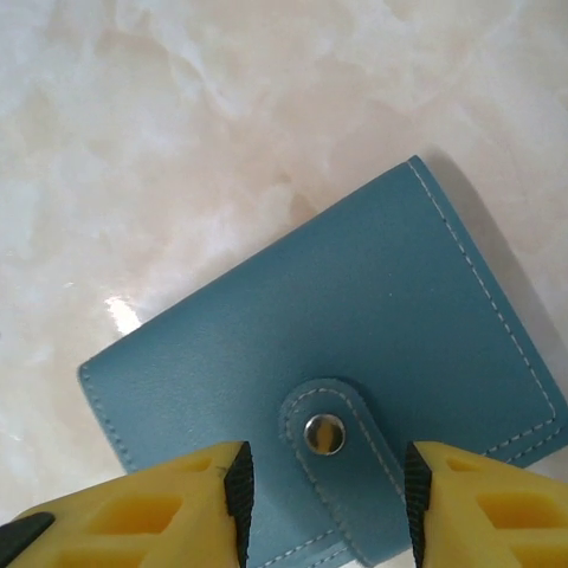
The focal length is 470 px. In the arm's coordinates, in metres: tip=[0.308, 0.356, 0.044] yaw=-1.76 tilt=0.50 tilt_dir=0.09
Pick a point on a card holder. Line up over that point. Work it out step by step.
Card holder: at (339, 318)
Spot straight below the gripper: (339, 442)
Error right in the image ~ -0.001 m
Error up in the image ~ 0.029 m
Image right, in the arm's axes = (cos(yaw), sin(yaw)) = (cos(-1.76), sin(-1.76)) = (-0.188, -0.982)
Image up, in the arm's axes = (-sin(yaw), cos(yaw)) = (0.982, -0.188)
Move = error right * image right + error up * image up = -0.001 * (-0.188, -0.982) + 0.029 * (0.982, -0.188) = (0.029, -0.004) m
Target = tip + move = (0.308, 0.356) + (0.029, -0.004) = (0.337, 0.352) m
Distance to move = sqrt(0.029**2 + (-0.004)**2) = 0.029 m
Lined up already (within 0.02 m)? 0.029 >= 0.02, so no
